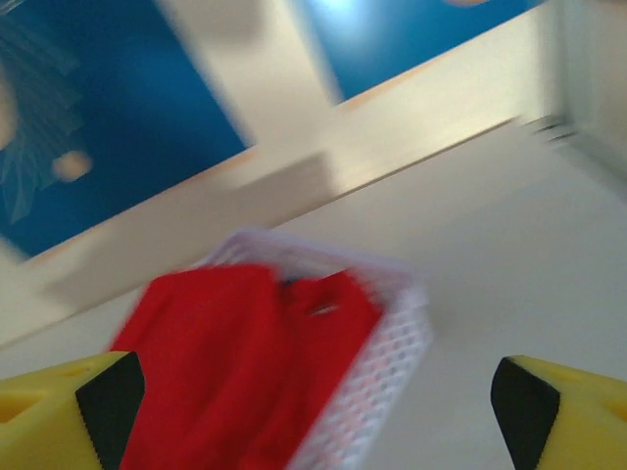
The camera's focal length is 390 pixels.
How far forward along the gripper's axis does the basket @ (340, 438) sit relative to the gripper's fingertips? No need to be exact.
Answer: 11 centimetres
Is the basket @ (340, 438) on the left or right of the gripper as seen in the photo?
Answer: right
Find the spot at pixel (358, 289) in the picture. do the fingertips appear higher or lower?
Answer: lower
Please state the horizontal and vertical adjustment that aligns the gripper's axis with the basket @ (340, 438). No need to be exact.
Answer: 2 centimetres to the right, 18 centimetres down
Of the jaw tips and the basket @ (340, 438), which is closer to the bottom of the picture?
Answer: the basket @ (340, 438)
